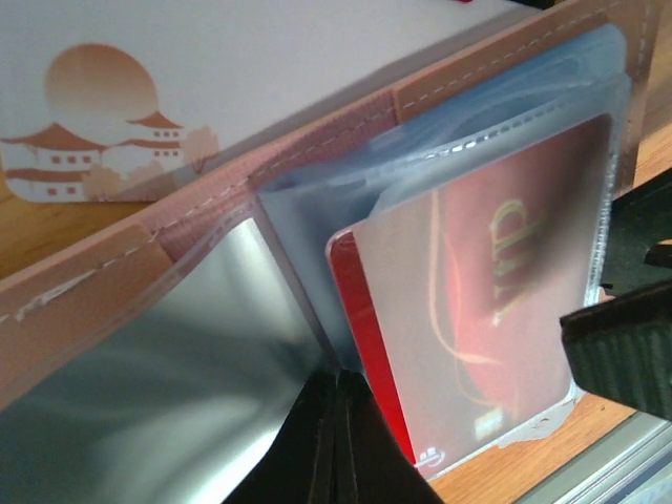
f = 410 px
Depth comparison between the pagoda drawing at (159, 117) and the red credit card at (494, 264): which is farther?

the red credit card

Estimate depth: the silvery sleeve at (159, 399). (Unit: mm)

73 millimetres

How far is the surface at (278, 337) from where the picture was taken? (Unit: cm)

7.6 centimetres

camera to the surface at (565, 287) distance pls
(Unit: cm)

9.0 centimetres

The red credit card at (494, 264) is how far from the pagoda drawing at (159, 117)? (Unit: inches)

2.5 inches

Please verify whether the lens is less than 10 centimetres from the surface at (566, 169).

yes

